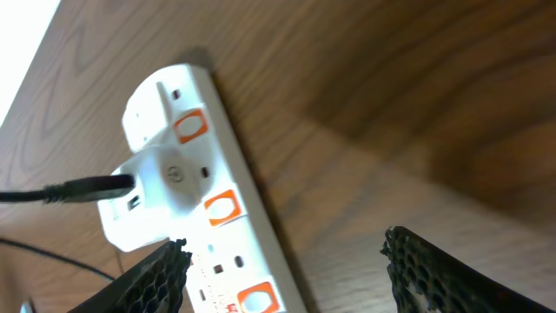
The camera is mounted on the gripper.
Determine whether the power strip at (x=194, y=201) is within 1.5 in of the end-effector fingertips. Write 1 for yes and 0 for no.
0
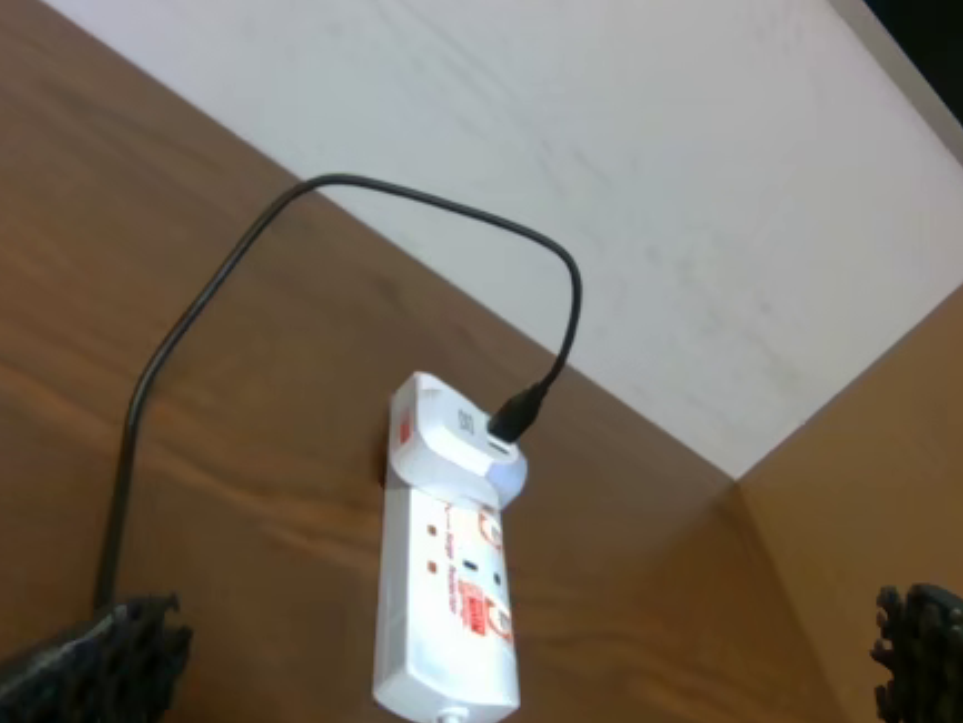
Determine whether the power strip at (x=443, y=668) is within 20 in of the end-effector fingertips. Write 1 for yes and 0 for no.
1
